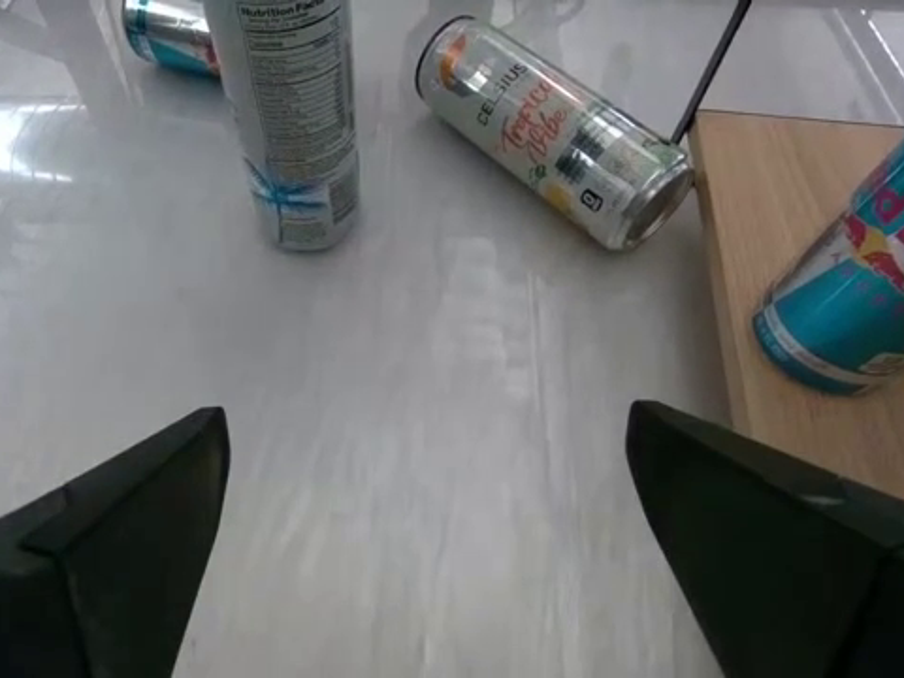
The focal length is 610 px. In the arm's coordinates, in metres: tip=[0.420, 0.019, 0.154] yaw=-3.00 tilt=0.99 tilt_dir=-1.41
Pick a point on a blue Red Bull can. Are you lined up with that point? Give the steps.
Blue Red Bull can: pixel (871, 304)
Going straight down, the gripper lands at: (405, 619)
Gap right in the picture ≈ 0.148 m
Gap up in the picture ≈ 0.072 m
Picture right, in the arm's axes = (cos(yaw), sin(yaw)) = (cos(-3.00), sin(-3.00)) = (-0.990, -0.141)
Picture up, in the arm's axes = (-sin(yaw), cos(yaw)) = (0.141, -0.990)
Move = gap right × picture right + gap up × picture up = 0.148 × (-0.990, -0.141) + 0.072 × (0.141, -0.990) = (-0.136, -0.092) m
Goal = tip + move = (0.420, 0.019) + (-0.136, -0.092) = (0.284, -0.073) m
Distance to move = √((-0.136)² + (-0.092)²) = 0.164 m
Lined up (within 0.02 m)? 0.164 ≥ 0.02, so no
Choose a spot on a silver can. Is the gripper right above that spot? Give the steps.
Silver can: pixel (168, 31)
Going straight down, the gripper lands at: (405, 619)
Gap right in the picture ≈ -0.137 m
Gap up in the picture ≈ 0.325 m
Picture right, in the arm's axes = (cos(yaw), sin(yaw)) = (cos(-3.00), sin(-3.00)) = (-0.990, -0.141)
Picture up, in the arm's axes = (-sin(yaw), cos(yaw)) = (0.141, -0.990)
Move = gap right × picture right + gap up × picture up = -0.137 × (-0.990, -0.141) + 0.325 × (0.141, -0.990) = (0.181, -0.302) m
Goal = tip + move = (0.420, 0.019) + (0.181, -0.302) = (0.601, -0.283) m
Distance to move = √(0.181² + (-0.302)²) = 0.352 m
Lined up (within 0.02 m)? 0.352 ≥ 0.02, so no
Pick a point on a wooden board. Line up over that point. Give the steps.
Wooden board: pixel (782, 166)
Going straight down, the gripper lands at: (405, 619)
Gap right in the picture ≈ 0.189 m
Gap up in the picture ≈ 0.190 m
Picture right, in the arm's axes = (cos(yaw), sin(yaw)) = (cos(-3.00), sin(-3.00)) = (-0.990, -0.141)
Picture up, in the arm's axes = (-sin(yaw), cos(yaw)) = (0.141, -0.990)
Move = gap right × picture right + gap up × picture up = 0.189 × (-0.990, -0.141) + 0.190 × (0.141, -0.990) = (-0.160, -0.215) m
Goal = tip + move = (0.420, 0.019) + (-0.160, -0.215) = (0.260, -0.196) m
Distance to move = √((-0.160)² + (-0.215)²) = 0.268 m
Lined up before the move (within 0.02 m)? 0.268 ≥ 0.02, so no
